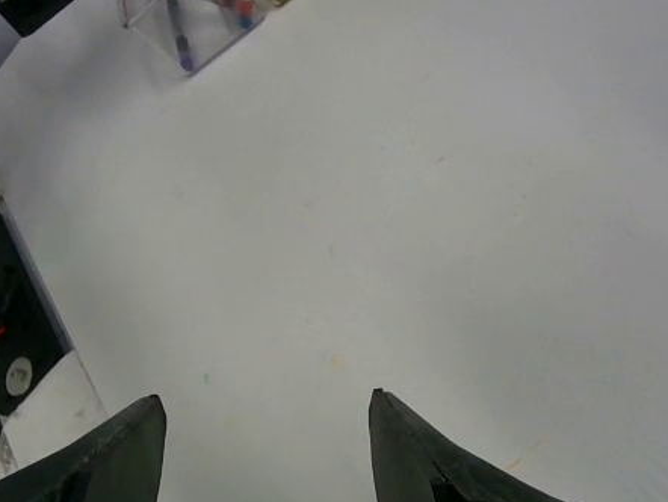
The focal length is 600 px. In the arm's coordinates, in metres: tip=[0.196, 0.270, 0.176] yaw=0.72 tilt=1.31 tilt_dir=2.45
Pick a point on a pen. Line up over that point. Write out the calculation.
Pen: at (182, 41)
Spot straight below the gripper: (450, 480)
Error right in the image ≈ -0.138 m
Error up in the image ≈ 0.305 m
Image right, in the arm's axes = (cos(yaw), sin(yaw)) = (cos(0.72), sin(0.72)) = (0.752, 0.659)
Image up, in the arm's axes = (-sin(yaw), cos(yaw)) = (-0.659, 0.752)
Move = error right * image right + error up * image up = -0.138 * (0.752, 0.659) + 0.305 * (-0.659, 0.752) = (-0.305, 0.138) m
Goal = tip + move = (0.196, 0.270) + (-0.305, 0.138) = (-0.109, 0.408) m
Distance to move = sqrt((-0.305)^2 + 0.138^2) = 0.335 m
Lined up before the move (within 0.02 m)? 0.335 >= 0.02, so no
